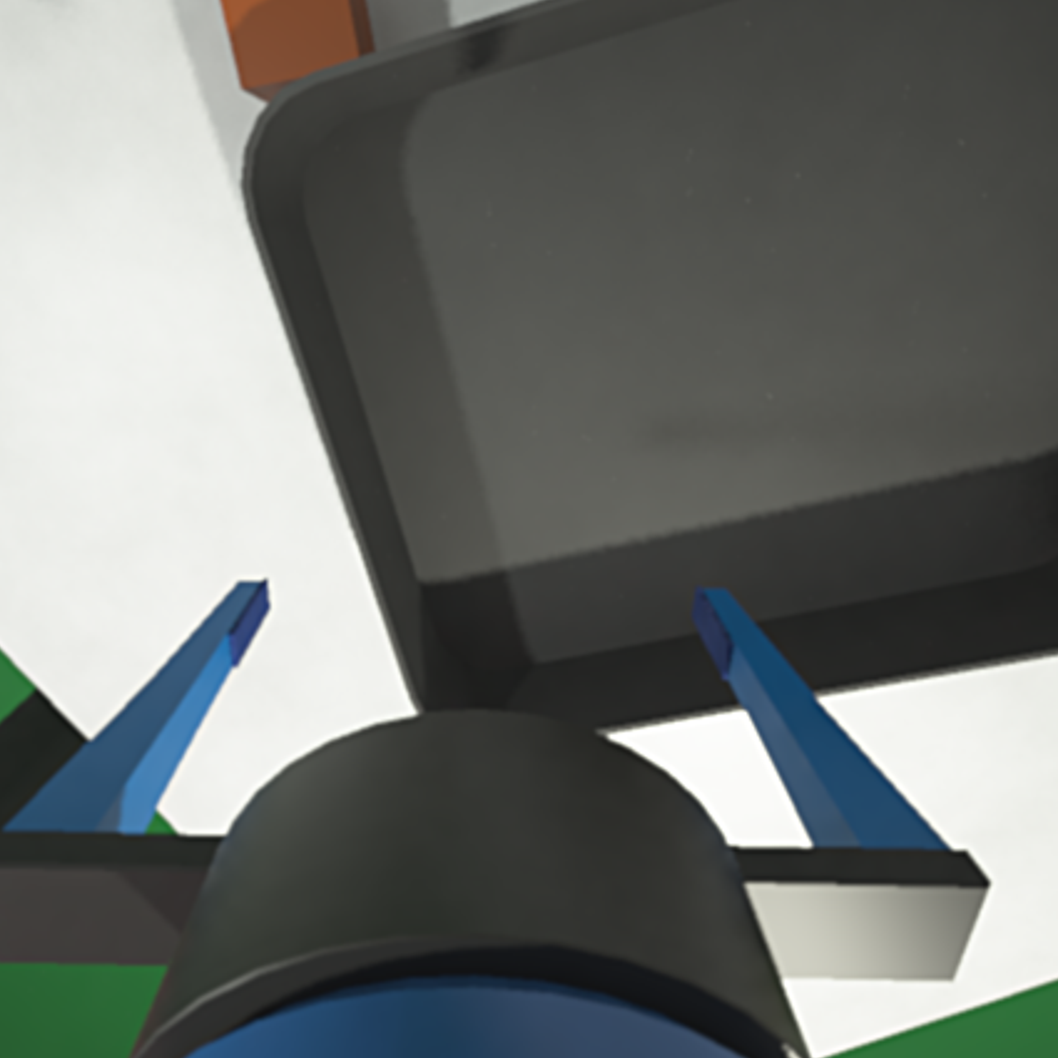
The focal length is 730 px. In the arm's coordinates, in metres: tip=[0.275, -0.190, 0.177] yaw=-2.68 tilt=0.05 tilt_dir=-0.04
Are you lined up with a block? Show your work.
Block: at (290, 6)
Going straight down, the gripper lands at: (498, 447)
Offset right in the image: about -0.064 m
Offset up in the image: about 0.139 m
Image right, in the arm's axes = (cos(yaw), sin(yaw)) = (cos(-2.68), sin(-2.68)) = (-0.895, -0.445)
Image up, in the arm's axes = (-sin(yaw), cos(yaw)) = (0.445, -0.895)
Move = offset right * image right + offset up * image up = -0.064 * (-0.895, -0.445) + 0.139 * (0.445, -0.895) = (0.119, -0.096) m
Target = tip + move = (0.275, -0.190) + (0.119, -0.096) = (0.394, -0.286) m
Length of the move = sqrt(0.119^2 + (-0.096)^2) = 0.153 m
Lined up (within 0.02 m)? 0.153 >= 0.02, so no
